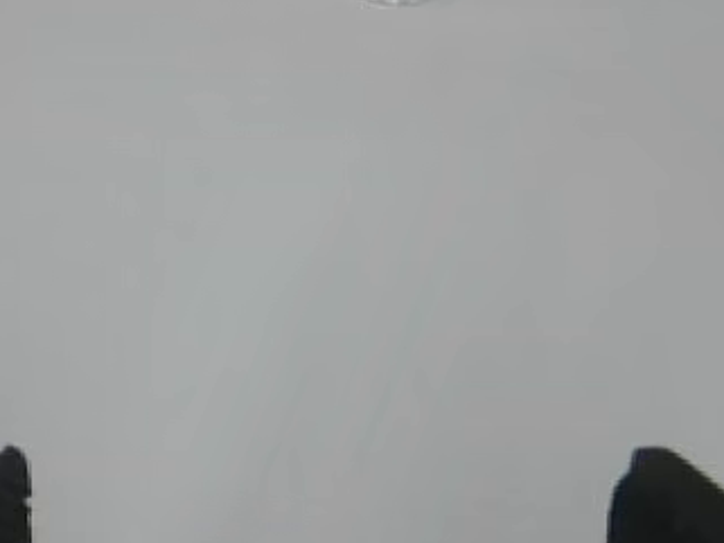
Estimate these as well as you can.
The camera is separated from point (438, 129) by 47.1 cm.
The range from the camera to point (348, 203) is 44.1 cm.
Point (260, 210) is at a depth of 43.5 cm.
